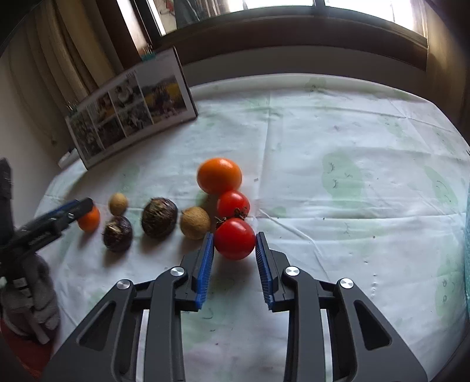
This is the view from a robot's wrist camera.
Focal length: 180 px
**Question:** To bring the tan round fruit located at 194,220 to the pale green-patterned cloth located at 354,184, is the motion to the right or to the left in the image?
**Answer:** right

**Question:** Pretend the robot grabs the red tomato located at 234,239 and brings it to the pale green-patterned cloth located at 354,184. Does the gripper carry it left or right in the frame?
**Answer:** right

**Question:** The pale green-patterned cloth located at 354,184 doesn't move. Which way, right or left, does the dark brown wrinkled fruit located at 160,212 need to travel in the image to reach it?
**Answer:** right

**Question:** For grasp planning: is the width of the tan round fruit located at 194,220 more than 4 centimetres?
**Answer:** Nope.

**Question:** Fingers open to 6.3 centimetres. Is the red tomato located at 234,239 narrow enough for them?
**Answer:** Yep.

